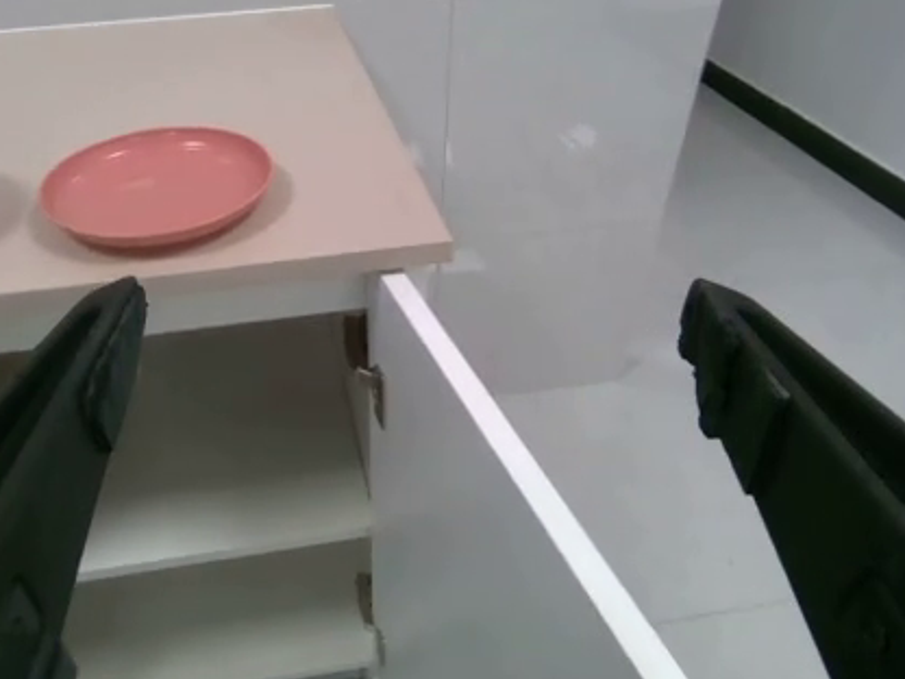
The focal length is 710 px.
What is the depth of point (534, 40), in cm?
102.0
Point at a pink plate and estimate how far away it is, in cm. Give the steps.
Pixel: (162, 186)
Endpoints: (42, 188), (266, 188)
Apparent span = 266 − 42 = 224 px
Real span ≈ 16.3 cm
Distance from the camera = focal length × real span ÷ apparent span = 710 × 16.3 ÷ 224 = 51.7 cm
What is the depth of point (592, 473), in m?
1.239
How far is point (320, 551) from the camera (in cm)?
98.2
